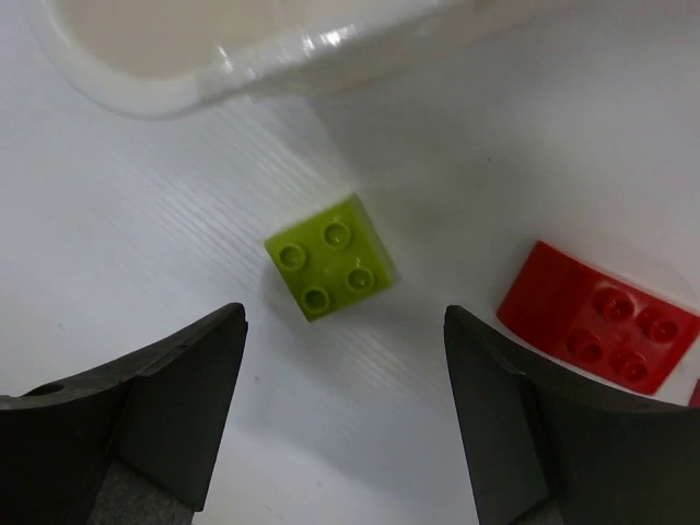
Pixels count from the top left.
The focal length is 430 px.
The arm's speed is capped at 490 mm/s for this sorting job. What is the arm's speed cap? The arm's speed is capped at 490 mm/s.
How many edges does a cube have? Twelve edges
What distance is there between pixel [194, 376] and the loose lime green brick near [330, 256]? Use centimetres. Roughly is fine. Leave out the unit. 5
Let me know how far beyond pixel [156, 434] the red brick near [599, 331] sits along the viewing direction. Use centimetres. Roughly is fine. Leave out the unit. 5
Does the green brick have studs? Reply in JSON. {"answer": "yes"}
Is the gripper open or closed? Open
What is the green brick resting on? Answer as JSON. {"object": "green brick", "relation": "on", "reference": "white surface"}
